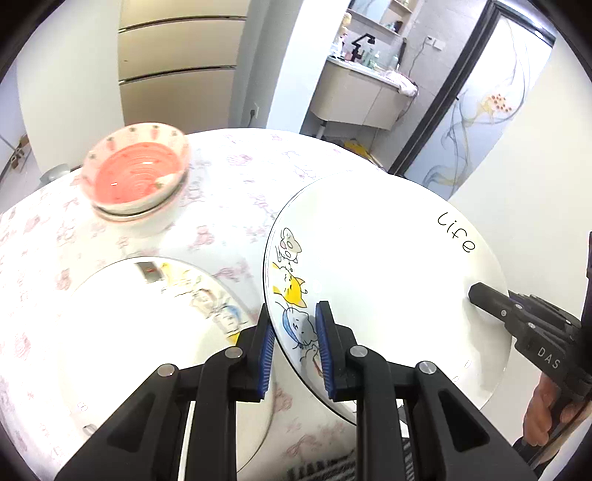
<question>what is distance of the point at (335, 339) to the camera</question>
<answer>8.5 cm.</answer>
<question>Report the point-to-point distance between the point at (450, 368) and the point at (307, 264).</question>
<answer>13.6 cm.</answer>
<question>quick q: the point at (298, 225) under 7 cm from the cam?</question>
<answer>Nope.</answer>
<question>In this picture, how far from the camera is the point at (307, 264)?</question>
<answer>14.9 cm.</answer>
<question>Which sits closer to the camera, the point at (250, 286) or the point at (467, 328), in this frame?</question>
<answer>The point at (467, 328).</answer>
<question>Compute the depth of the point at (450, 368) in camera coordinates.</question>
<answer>12.3 cm.</answer>
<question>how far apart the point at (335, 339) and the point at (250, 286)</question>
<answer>17.0 cm.</answer>
